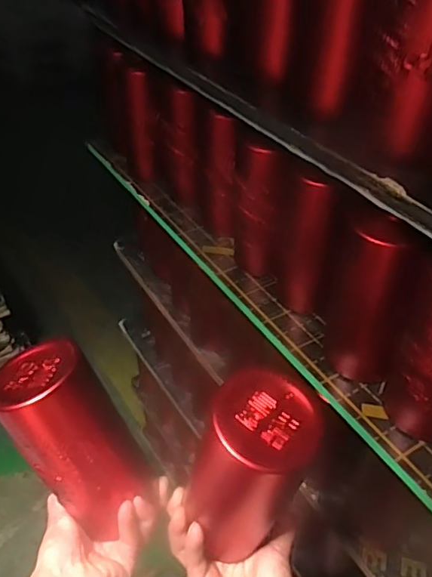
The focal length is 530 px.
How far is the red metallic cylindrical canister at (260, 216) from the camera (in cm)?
63.4
